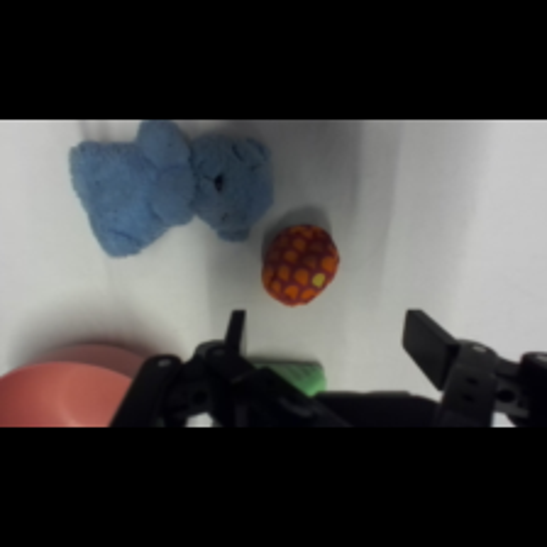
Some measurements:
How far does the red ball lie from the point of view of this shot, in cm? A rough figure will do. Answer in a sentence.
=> The depth is 22 cm.
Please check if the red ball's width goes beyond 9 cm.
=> no
